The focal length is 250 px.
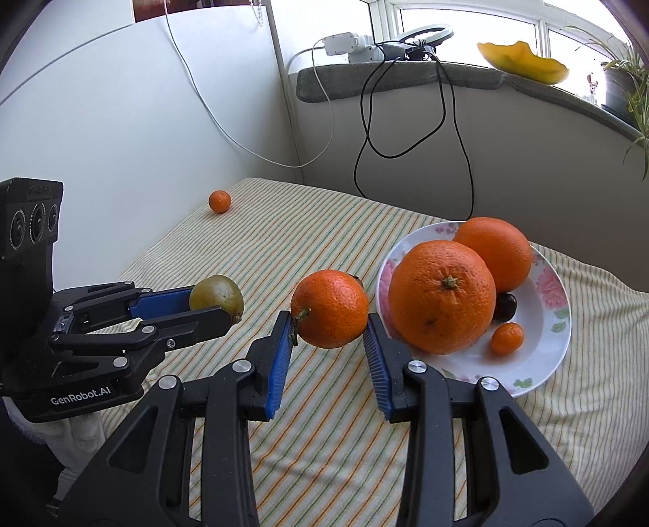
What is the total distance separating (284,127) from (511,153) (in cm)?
48.8

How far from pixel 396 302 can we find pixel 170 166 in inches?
16.28

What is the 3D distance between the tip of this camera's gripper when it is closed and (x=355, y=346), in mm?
72

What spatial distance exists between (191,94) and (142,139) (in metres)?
0.119

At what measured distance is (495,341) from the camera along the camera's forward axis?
14.7 centimetres

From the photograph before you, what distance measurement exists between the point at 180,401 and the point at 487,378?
10.2 cm

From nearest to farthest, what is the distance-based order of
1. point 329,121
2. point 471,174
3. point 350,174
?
point 471,174 < point 329,121 < point 350,174

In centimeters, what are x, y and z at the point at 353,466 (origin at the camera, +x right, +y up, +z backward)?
(1.7, -13.4, -11.7)

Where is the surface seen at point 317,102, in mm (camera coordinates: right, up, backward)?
(-18, 330, -459)

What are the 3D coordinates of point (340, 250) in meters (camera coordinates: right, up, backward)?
(0.015, 0.007, -0.272)

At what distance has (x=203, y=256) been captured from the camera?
0.307 metres

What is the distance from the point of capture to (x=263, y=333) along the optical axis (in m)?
0.210

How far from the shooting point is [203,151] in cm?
39.2

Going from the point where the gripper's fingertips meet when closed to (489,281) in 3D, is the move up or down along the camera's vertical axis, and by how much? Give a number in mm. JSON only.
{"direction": "up", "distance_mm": 22}

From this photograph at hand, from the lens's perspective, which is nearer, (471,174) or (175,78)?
(175,78)

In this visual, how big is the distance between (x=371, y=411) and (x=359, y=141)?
476 millimetres

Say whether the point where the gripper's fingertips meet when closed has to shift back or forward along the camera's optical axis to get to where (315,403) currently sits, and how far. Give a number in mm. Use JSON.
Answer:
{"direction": "forward", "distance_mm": 26}

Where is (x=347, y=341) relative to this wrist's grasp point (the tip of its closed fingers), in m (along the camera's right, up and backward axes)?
(0.008, 0.000, 0.024)

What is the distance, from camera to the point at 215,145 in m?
0.410

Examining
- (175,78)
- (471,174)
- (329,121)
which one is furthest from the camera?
(329,121)

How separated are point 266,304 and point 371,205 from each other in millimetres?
189

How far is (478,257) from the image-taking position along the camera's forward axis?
13.5 cm

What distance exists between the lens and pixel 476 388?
65mm

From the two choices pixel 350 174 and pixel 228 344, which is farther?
pixel 350 174

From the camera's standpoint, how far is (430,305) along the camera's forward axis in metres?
0.126

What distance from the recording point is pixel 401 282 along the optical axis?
0.468 ft

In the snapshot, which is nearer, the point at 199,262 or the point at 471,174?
the point at 199,262
